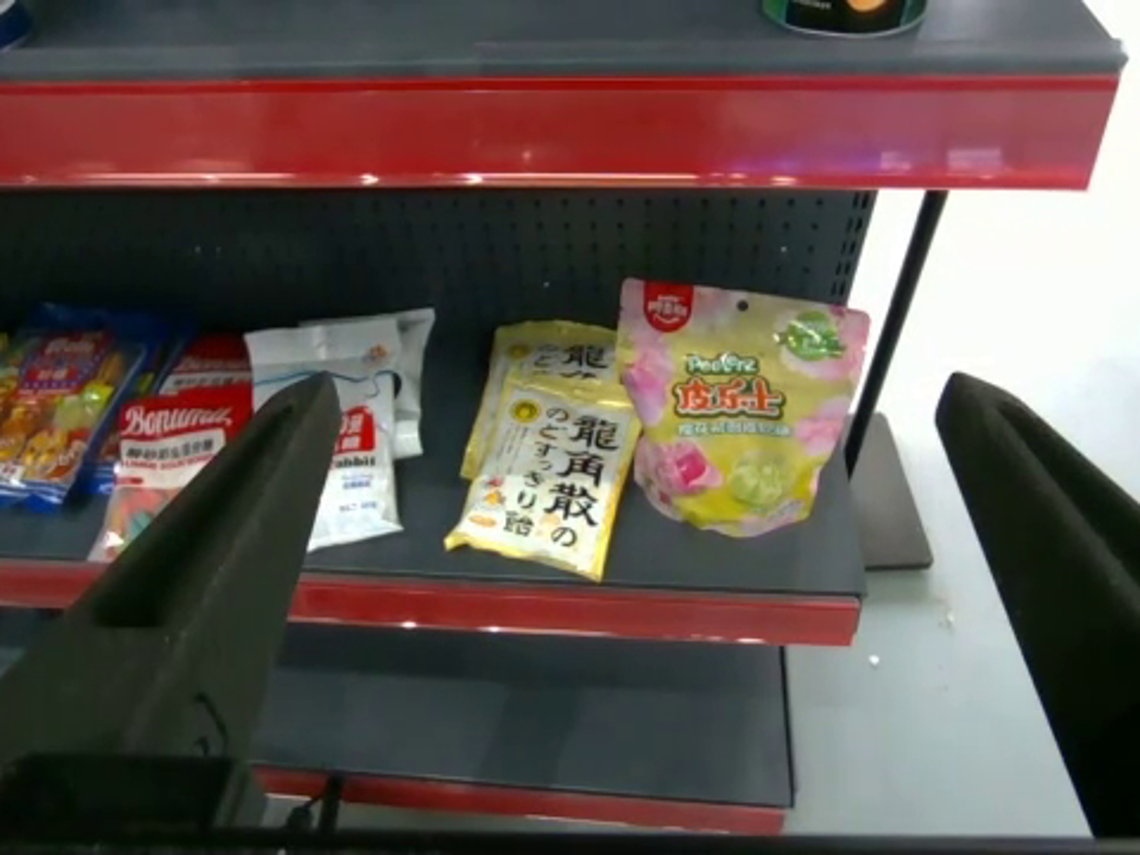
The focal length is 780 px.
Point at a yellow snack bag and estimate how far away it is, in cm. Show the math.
Pixel: (547, 485)
Endpoints: (488, 455), (621, 489)
Size in the image = √((621 − 488)² + (489 − 455)²) = 137 px
Real size ≈ 11.7 cm
Distance from the camera = focal length × real size ÷ size in the image = 780 × 11.7 ÷ 137 = 66.6 cm
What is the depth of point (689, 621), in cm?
62.1
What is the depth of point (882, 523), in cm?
120.2
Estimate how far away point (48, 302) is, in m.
0.831
